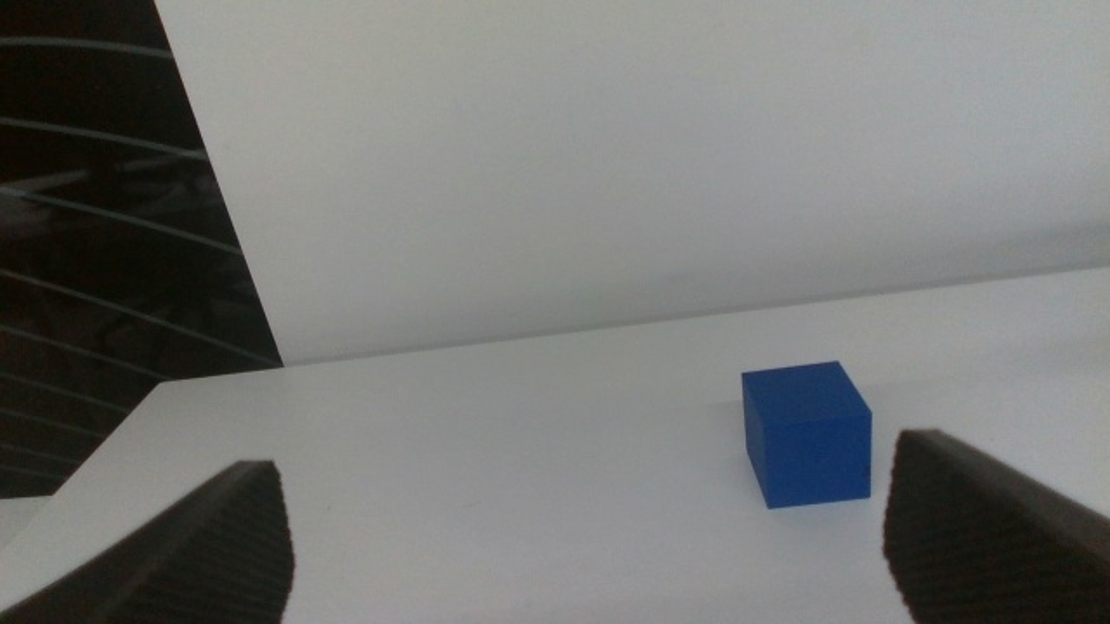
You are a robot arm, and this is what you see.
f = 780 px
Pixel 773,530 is 0.0 centimeters above the table.
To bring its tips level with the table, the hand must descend 18.8 centimeters.
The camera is 26.7 centimeters above the table.
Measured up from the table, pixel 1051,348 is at 0.0 centimeters.
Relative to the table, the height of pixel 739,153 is 10.7 centimeters.
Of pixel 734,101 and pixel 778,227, pixel 734,101 is higher.
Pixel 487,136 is 14.7 centimeters above the table.
